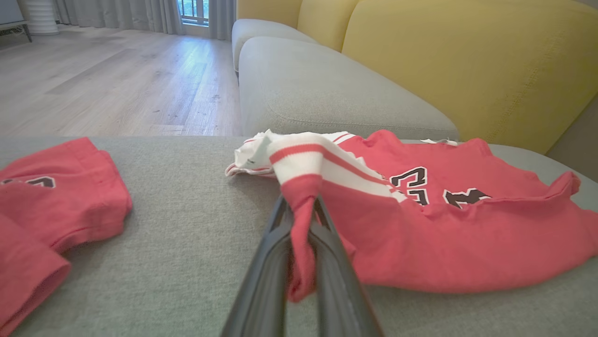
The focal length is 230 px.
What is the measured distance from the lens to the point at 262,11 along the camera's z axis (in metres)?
2.194

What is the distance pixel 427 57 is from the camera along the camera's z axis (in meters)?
0.778

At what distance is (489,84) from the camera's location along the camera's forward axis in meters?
0.586

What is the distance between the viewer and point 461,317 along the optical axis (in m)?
0.139

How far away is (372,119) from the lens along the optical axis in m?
0.526

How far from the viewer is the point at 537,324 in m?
0.143

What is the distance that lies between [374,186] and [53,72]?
2.046 meters

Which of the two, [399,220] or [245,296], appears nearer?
[245,296]

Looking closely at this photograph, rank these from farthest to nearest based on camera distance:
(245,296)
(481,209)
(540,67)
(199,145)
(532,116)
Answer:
(532,116) → (540,67) → (199,145) → (481,209) → (245,296)

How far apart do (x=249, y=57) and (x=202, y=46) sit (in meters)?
1.999

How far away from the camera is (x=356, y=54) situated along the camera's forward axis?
4.063 ft

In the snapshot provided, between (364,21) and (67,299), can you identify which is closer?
(67,299)

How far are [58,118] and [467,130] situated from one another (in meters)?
1.539

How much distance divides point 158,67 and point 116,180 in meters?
1.895

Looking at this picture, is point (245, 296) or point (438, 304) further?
point (438, 304)

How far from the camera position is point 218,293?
130mm

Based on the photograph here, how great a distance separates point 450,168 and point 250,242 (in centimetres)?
27.1

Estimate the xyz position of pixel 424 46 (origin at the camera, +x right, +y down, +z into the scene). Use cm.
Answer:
(44.3, -46.6, 78.8)

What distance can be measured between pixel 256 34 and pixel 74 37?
2027mm

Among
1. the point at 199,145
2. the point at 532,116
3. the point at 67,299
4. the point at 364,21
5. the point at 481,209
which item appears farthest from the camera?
the point at 364,21

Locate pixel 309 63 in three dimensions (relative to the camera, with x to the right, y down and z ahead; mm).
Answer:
(34, -397, 782)

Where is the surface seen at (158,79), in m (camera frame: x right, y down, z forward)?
(-0.912, -0.639, 1.449)

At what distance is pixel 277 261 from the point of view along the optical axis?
0.218 ft
